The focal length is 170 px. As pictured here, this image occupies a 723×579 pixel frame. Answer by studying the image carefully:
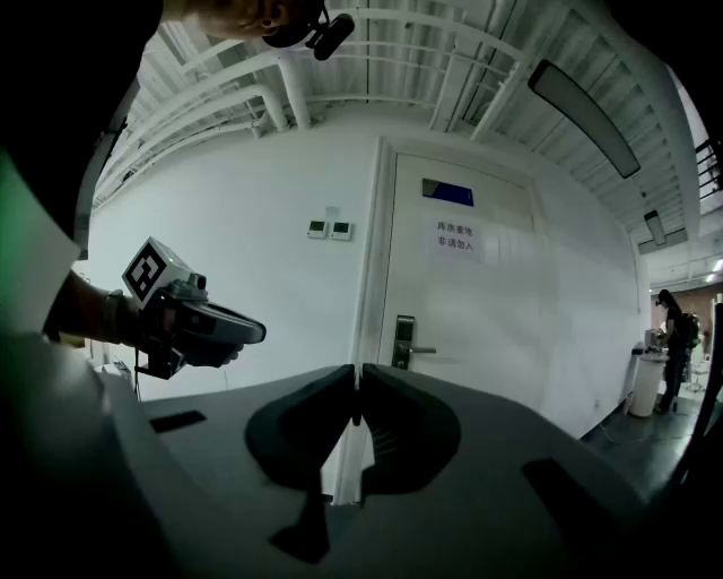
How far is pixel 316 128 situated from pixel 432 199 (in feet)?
2.91

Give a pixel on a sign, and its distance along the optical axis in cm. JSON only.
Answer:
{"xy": [454, 236], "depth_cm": 73.2}

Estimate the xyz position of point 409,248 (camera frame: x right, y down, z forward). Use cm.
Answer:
(21.0, -16.3, 73.1)

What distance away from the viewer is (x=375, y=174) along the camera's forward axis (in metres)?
0.77

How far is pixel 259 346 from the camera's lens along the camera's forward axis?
678 millimetres

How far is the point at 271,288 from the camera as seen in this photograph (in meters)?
0.71

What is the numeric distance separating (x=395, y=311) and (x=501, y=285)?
21.27 inches

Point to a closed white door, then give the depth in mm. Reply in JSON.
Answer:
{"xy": [497, 295], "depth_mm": 684}

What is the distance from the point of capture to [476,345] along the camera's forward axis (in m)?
0.66

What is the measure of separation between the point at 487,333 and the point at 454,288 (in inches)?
10.32

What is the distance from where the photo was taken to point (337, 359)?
2.182ft

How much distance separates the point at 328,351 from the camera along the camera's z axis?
0.67 m

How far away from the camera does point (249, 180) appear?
0.82 m

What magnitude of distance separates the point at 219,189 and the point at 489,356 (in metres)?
1.78

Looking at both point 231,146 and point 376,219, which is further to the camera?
point 231,146

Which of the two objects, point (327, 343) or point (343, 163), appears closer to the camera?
point (327, 343)

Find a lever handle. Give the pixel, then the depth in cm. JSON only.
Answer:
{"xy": [424, 350], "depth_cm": 65.8}

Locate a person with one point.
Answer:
[680,334]

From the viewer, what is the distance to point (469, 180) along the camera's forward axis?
77.9 centimetres

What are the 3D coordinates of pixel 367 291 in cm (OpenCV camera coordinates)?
(2.3, 2.5, 68.2)

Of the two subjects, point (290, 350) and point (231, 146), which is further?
point (231, 146)

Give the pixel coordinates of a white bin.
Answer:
(646, 383)

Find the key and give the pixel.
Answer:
(358, 420)
